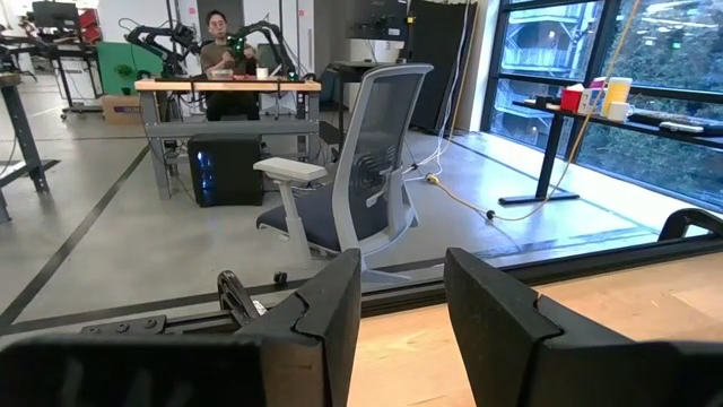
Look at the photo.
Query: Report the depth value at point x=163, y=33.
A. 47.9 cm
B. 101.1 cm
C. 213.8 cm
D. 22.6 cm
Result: C. 213.8 cm
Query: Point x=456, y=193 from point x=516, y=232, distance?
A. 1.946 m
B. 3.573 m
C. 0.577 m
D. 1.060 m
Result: C. 0.577 m
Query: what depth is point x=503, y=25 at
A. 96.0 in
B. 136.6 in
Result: B. 136.6 in
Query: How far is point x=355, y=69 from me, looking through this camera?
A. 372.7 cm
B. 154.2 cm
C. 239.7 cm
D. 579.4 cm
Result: C. 239.7 cm
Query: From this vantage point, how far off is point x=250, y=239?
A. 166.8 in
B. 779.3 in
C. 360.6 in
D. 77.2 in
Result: D. 77.2 in
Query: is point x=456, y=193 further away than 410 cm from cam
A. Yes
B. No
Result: B. No
